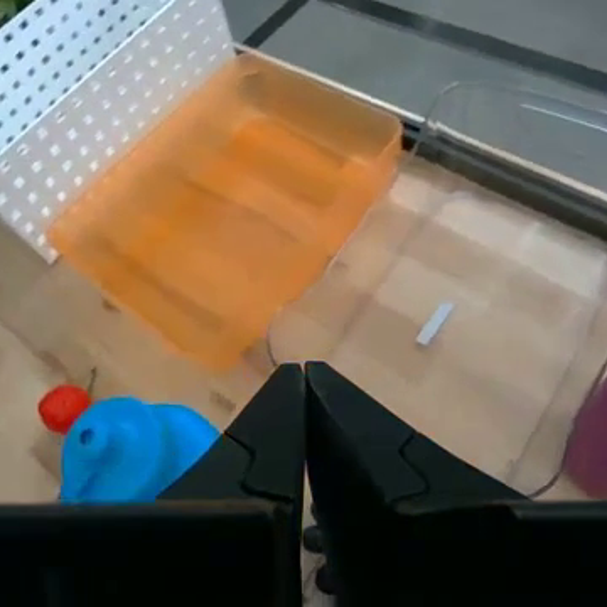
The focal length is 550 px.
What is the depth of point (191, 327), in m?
0.46
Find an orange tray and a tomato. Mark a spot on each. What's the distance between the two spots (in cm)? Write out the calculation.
Orange tray: at (208, 228), depth ≈ 50.2 cm
Tomato: at (66, 402), depth ≈ 41.2 cm
Difference across the image ≈ 17.3 cm
Depth difference = 50.2 − 41.2 = 9.0 cm
Total distance = √(difference across the image² + depth difference²) = √(17.3² + 9.0²) = 19.5 cm
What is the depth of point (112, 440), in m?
0.22
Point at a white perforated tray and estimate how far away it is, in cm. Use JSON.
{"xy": [100, 81], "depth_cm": 45.6}
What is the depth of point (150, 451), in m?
0.23
